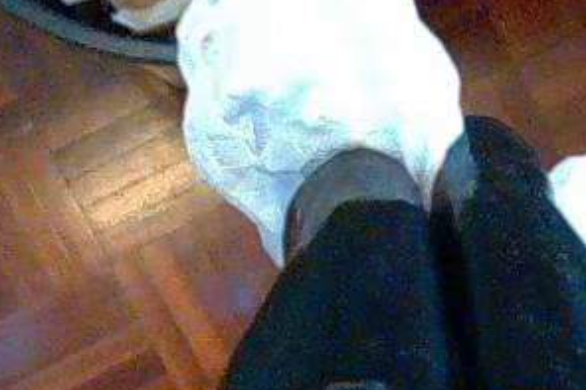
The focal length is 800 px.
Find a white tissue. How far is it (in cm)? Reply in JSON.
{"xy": [311, 58], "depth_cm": 8.7}
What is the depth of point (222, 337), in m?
0.642
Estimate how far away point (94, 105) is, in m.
0.614
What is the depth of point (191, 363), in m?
0.643
